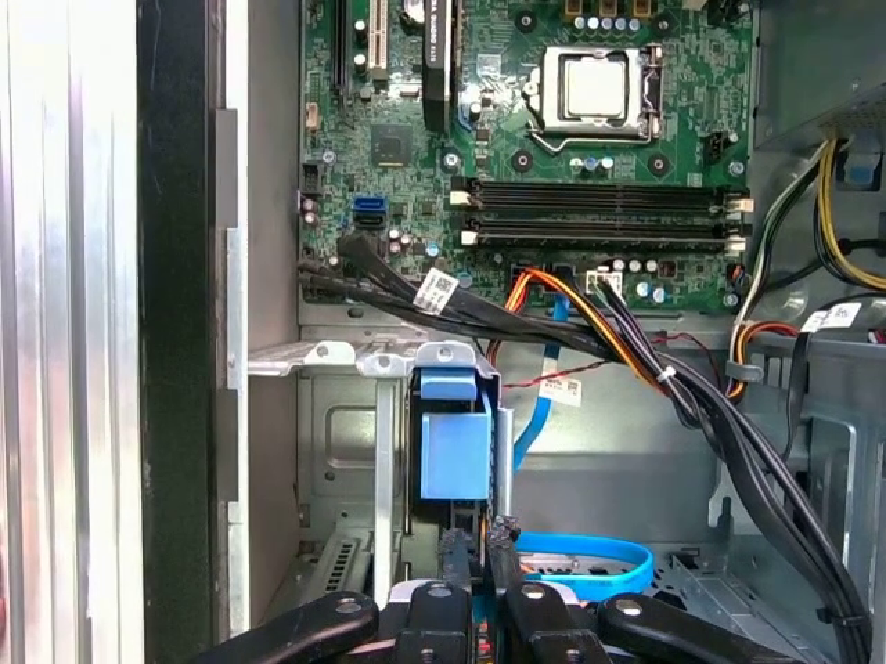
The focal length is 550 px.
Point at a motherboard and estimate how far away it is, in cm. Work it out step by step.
Pixel: (493, 137)
Endpoints: (304, 144), (747, 157)
Size in the image = sqrt((747 - 304)^2 + (157 - 144)^2) = 443 px
Real size: about 24.2 cm
Distance from the camera = focal length * real size / size in the image = 550 * 24.2 / 443 = 30.0 cm
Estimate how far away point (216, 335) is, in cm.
14.8
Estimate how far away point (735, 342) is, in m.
0.290
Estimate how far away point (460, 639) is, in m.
0.094
